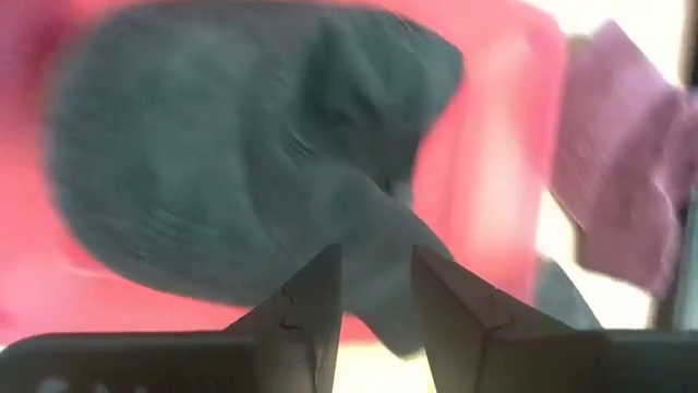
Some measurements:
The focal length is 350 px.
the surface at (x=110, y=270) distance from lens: 17.3 cm
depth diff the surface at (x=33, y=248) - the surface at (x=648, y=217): -10.1 cm
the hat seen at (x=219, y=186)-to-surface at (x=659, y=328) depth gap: 17.5 cm
